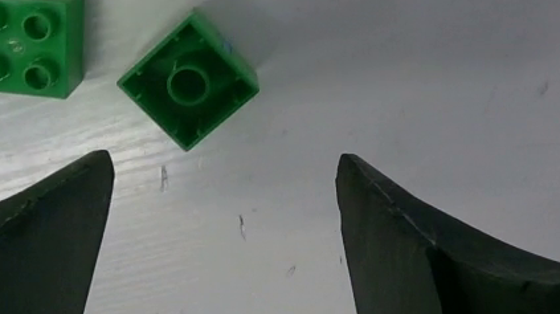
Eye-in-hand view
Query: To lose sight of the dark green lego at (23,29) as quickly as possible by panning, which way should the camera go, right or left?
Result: right
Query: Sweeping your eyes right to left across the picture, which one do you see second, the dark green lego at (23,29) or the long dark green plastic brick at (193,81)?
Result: the dark green lego
